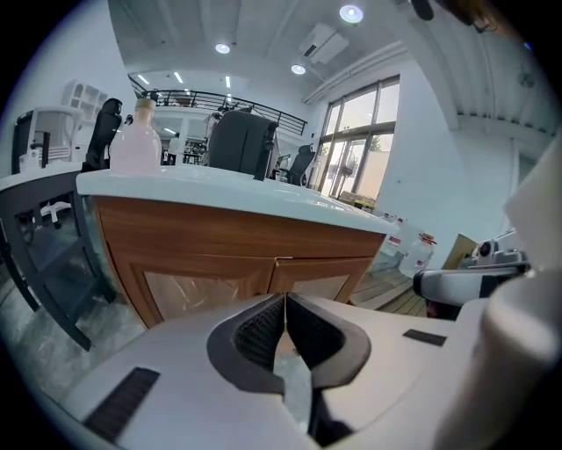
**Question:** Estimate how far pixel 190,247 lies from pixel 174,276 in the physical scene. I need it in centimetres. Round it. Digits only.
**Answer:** 6

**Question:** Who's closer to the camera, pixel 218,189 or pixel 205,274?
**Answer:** pixel 218,189

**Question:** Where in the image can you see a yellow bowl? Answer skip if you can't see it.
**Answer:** skip

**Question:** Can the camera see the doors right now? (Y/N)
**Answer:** Y

